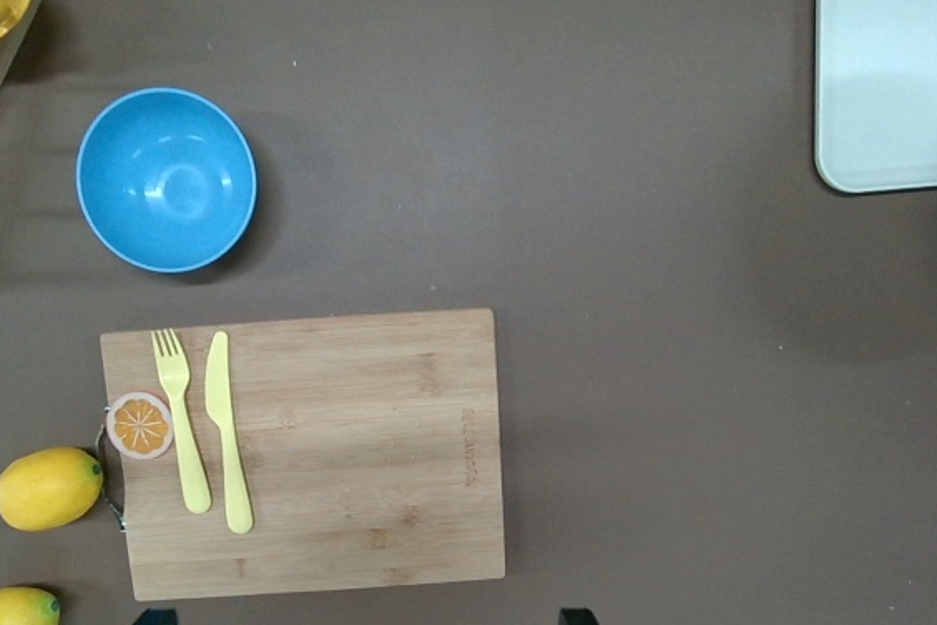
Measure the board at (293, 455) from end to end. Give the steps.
Actual size ≈ 33.7 cm
Edge pixels: (112, 467), (499, 443)
Size in the image = √((499 − 112)² + (467 − 443)²) = 388 px
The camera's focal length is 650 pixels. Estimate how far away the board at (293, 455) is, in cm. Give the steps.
Distance from the camera = focal length × actual size / size in the image = 650 × 33.7 / 388 = 56.5 cm
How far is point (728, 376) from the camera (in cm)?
56.2
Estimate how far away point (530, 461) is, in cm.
56.9
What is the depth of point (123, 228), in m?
0.50
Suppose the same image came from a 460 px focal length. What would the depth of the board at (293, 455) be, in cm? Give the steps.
Distance from the camera = focal length × actual size / size in the image = 460 × 33.7 / 388 = 40.0 cm
